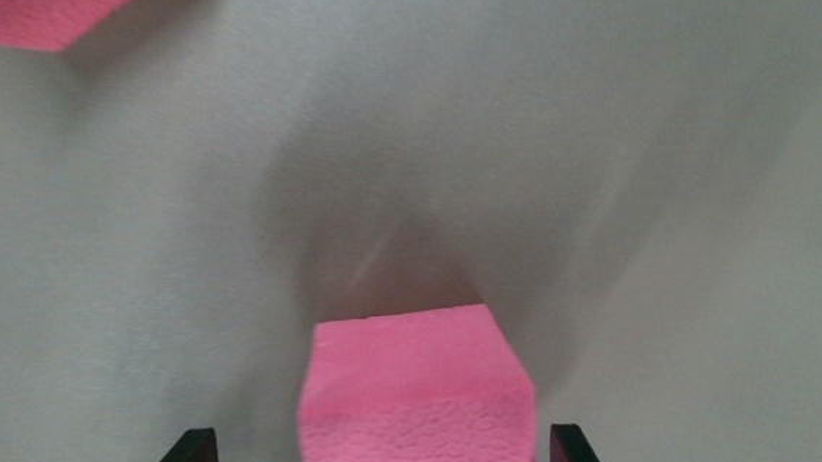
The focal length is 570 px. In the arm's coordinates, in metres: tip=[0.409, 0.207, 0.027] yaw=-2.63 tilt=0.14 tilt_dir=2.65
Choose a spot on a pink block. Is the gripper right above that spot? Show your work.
Pink block: at (416, 413)
Going straight down, the gripper lands at: (384, 435)
Offset right in the picture ≈ 0.007 m
Offset up in the picture ≈ 0.021 m
Picture right, in the arm's axes = (cos(yaw), sin(yaw)) = (cos(-2.63), sin(-2.63)) = (-0.872, -0.490)
Picture up, in the arm's axes = (-sin(yaw), cos(yaw)) = (0.490, -0.872)
Move = offset right × picture right + offset up × picture up = 0.007 × (-0.872, -0.490) + 0.021 × (0.490, -0.872) = (0.004, -0.022) m
Target = tip + move = (0.409, 0.207) + (0.004, -0.022) = (0.413, 0.185) m
Length of the move = √(0.004² + (-0.022)²) = 0.022 m
Lined up (within 0.02 m)? 0.022 ≥ 0.02, so no
